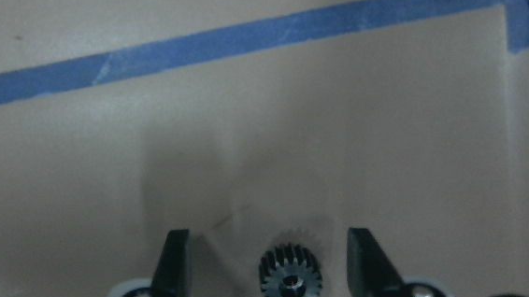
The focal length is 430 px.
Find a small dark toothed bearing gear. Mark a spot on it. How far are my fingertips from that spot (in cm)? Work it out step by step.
Where the fingertips would meet: pixel (267, 251), depth ≈ 16.0 cm
Small dark toothed bearing gear: pixel (291, 280), depth ≈ 15.7 cm
Forward = object depth − fingertip depth = 15.7 − 16.0 = -0.3 cm
Right of the fingertips ≈ 0.8 cm
Down from the fingertips ≈ 0.9 cm
Distance = √(forward² + right² + down²) = √((-0.3)² + 0.8² + 0.9²) = 1.2 cm
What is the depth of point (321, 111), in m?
0.15
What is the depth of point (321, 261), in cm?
16.1
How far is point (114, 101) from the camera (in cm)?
14.6
